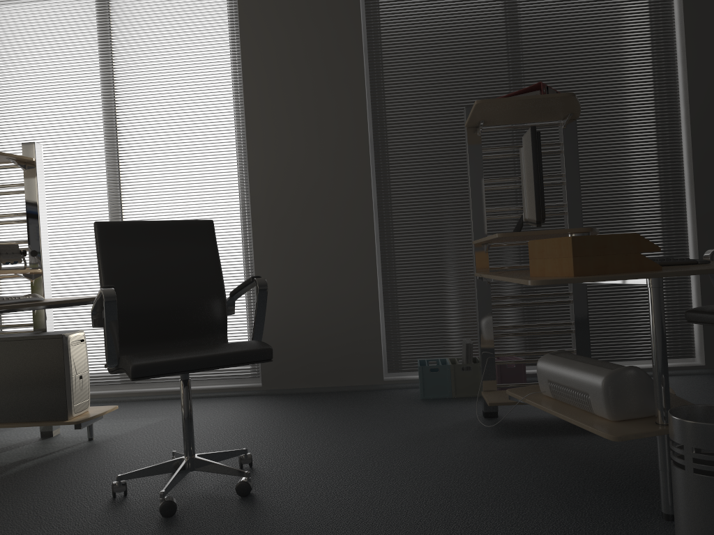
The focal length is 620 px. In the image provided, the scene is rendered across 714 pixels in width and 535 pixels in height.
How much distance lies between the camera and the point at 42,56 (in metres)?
4.21

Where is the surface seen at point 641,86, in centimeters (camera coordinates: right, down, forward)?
(181, -115, 393)

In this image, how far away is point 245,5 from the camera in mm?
4045

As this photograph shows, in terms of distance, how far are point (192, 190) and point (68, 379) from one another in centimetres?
167

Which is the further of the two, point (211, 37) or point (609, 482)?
point (211, 37)

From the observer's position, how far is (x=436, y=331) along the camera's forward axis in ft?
13.2

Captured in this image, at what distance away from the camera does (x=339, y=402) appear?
366 cm

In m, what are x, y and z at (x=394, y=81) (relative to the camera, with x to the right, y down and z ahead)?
(0.24, -1.21, 4.04)

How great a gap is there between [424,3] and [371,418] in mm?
2653

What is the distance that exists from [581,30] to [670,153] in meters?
0.97

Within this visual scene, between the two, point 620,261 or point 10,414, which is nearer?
point 620,261

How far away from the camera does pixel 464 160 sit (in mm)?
4014

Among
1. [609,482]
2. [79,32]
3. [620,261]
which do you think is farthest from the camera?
[79,32]

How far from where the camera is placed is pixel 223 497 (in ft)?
7.31

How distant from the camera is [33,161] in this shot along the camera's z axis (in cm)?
327

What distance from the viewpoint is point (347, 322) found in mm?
4006

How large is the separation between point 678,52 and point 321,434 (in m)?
3.25

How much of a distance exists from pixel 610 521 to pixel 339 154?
277 cm

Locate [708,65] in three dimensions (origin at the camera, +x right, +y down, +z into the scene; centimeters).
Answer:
(217, -125, 383)

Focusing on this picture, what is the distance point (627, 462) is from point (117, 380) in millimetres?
3241

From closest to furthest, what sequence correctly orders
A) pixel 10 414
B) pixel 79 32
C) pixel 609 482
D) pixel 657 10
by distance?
pixel 609 482 → pixel 10 414 → pixel 657 10 → pixel 79 32

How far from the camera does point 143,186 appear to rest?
14.1 feet
